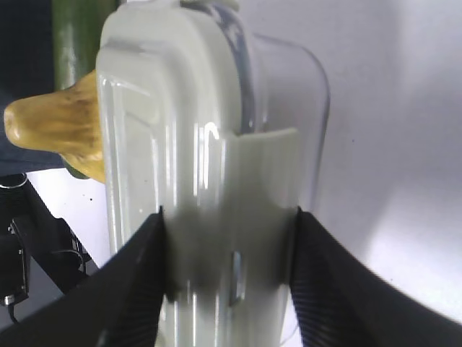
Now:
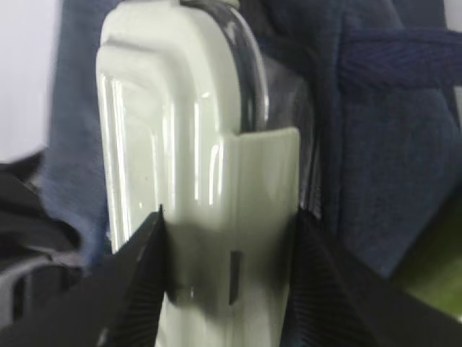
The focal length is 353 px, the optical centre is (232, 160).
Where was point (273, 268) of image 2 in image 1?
moved
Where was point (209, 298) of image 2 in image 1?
moved
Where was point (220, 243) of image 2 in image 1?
moved
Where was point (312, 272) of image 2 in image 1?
on the gripper
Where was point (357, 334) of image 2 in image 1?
on the gripper
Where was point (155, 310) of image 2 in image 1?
on the gripper
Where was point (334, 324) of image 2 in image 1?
on the gripper
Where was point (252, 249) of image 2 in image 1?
moved
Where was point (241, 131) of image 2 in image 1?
moved
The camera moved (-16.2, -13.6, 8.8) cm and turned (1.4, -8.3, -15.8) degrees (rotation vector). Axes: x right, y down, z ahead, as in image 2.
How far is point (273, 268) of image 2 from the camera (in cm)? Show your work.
In image 1: it moved, so can't triangulate
Depth by eye: about 10.5 cm
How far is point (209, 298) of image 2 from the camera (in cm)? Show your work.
In image 1: it moved, so can't triangulate
Depth by eye: about 10.5 cm
